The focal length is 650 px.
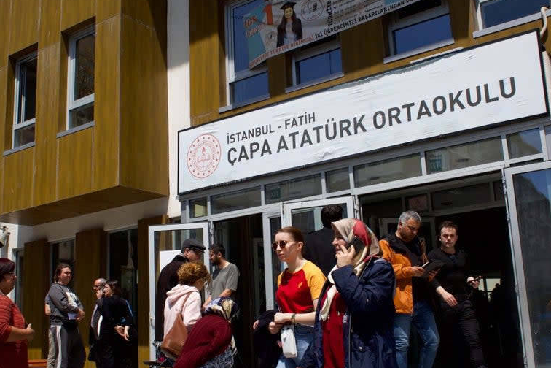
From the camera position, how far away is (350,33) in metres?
10.00

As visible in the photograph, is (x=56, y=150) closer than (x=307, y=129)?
No

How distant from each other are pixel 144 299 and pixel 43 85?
4.67 m

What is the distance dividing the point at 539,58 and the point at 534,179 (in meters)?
1.37

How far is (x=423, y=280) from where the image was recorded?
666 centimetres

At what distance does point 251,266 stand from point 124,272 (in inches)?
117

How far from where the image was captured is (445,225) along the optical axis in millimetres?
7008

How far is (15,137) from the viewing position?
13.7 metres

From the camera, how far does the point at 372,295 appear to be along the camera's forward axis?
142 inches

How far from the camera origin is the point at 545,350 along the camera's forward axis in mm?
6986

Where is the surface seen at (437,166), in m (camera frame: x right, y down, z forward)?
(2.05, -0.22, 8.30)

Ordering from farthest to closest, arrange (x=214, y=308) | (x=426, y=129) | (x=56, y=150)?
(x=56, y=150) → (x=426, y=129) → (x=214, y=308)

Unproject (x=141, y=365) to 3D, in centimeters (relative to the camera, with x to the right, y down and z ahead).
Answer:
(-236, 319, 1147)

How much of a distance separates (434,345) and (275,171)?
4.01 m

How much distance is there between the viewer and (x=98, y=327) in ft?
33.6

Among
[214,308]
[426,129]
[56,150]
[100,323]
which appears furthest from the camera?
[56,150]

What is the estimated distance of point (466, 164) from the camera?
26.5 ft

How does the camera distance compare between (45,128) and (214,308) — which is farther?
(45,128)

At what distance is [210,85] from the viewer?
1161 cm

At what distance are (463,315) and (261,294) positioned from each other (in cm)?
501

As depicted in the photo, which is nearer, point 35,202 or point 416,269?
point 416,269

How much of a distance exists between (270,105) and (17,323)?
5694mm

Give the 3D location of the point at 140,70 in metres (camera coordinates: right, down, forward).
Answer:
(-2.45, -2.06, 11.89)
